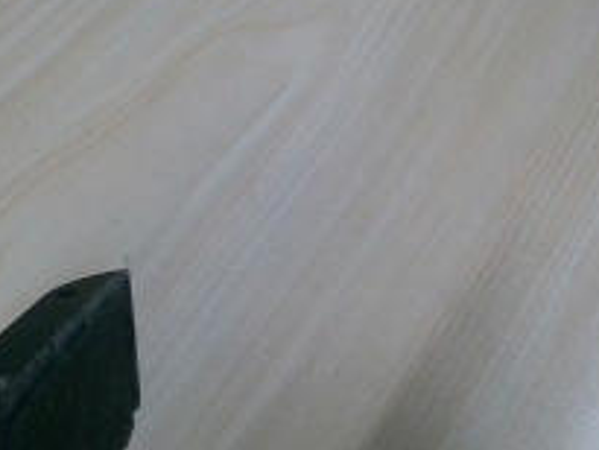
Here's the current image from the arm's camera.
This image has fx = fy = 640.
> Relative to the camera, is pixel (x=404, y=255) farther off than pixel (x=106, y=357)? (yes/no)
Yes
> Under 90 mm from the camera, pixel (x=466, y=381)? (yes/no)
No
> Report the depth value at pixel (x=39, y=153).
Approximately 168 mm
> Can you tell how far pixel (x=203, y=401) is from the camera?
Approximately 139 mm
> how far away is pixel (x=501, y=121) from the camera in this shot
Approximately 173 mm
